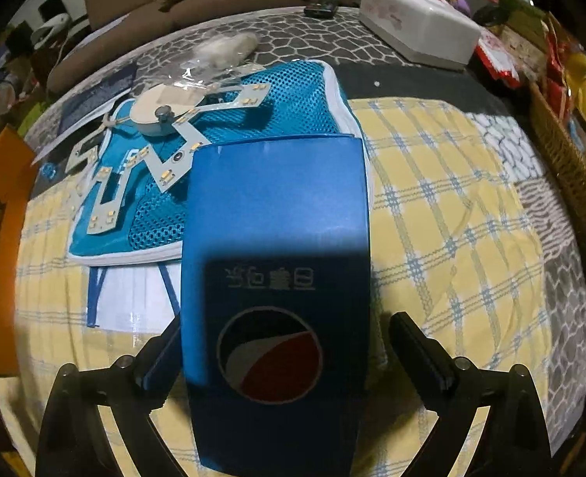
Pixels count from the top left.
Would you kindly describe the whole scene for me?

A blue box with a round red, white and dark blue logo stands in front, between two black gripper fingers. Behind it, a pale board with several arms lies on a blue mesh item, and a yellow checked cloth covers part of a stone-patterned surface. A white box and some colourful packets can be seen towards the back right.

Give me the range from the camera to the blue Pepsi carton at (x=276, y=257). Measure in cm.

8.3 cm

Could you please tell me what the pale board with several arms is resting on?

It is resting on a blue mesh item with white edging.

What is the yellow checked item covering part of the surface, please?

A piece of cloth.

